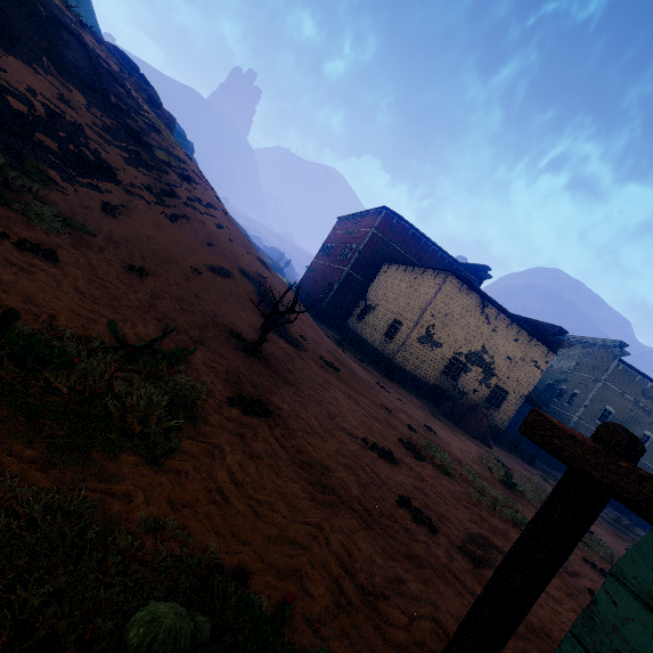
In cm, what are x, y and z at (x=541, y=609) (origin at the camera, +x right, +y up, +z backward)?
(311, -407, -512)

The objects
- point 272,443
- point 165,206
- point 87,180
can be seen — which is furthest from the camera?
point 165,206

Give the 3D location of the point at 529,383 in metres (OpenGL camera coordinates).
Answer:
(13.62, -3.83, -24.04)

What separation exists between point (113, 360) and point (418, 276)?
21.7 metres

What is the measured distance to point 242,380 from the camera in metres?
6.59

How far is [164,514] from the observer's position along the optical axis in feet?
9.33

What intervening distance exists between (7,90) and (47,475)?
13755 mm

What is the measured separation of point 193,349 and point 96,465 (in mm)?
2580

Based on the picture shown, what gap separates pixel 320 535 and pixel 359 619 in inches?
33.0

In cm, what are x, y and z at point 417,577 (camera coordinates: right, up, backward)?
(104, -284, -407)

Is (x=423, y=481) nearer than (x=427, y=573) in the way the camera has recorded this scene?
No

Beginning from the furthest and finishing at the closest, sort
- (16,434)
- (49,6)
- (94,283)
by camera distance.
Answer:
1. (49,6)
2. (94,283)
3. (16,434)

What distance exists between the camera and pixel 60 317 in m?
4.82

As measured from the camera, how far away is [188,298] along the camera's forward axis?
9983mm

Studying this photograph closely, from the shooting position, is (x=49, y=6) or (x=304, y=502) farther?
(x=49, y=6)

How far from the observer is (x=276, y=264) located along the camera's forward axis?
7289cm

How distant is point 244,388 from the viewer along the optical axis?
6.33m

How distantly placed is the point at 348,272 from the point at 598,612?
101ft

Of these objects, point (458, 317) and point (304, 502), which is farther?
point (458, 317)

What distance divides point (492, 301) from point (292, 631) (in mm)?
23238

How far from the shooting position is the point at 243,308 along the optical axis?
40.7 feet

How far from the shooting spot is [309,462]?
5.15m

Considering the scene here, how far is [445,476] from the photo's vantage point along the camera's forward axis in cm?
855
